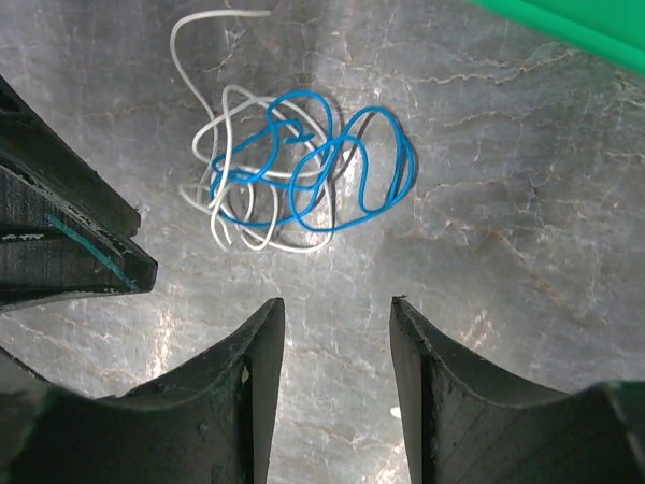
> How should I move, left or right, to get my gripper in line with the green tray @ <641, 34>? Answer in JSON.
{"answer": "right"}
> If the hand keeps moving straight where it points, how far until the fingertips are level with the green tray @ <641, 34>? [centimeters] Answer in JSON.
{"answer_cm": 3.2}
